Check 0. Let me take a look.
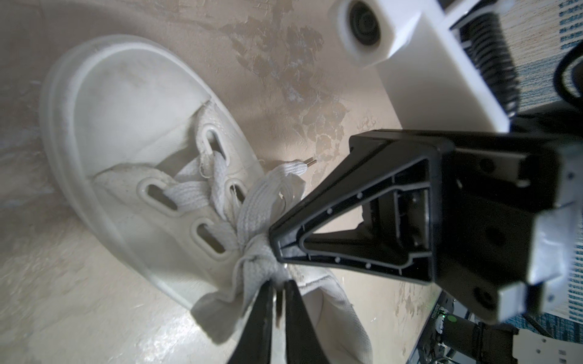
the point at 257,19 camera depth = 0.194 metres
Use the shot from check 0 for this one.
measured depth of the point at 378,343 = 0.315 metres
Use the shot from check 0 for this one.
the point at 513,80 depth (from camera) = 0.084 metres
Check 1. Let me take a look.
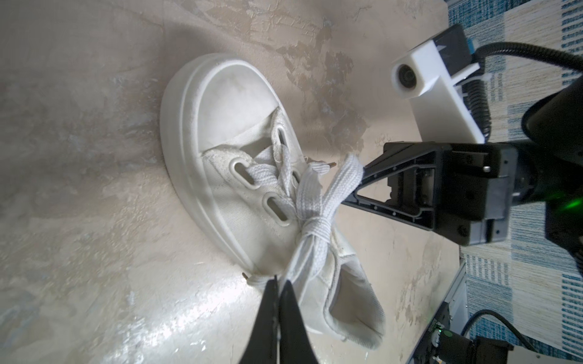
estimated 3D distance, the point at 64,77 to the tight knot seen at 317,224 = 0.171 metres
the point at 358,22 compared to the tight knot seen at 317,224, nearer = the tight knot seen at 317,224
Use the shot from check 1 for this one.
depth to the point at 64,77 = 0.121 metres
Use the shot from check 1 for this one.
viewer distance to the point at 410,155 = 0.162 metres
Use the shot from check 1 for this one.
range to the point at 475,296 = 0.659 metres
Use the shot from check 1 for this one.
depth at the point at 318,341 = 0.251 metres
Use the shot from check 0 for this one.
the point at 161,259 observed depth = 0.104 metres
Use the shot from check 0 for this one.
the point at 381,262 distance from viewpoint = 0.100 metres
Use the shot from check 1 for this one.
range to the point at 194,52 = 0.163 metres
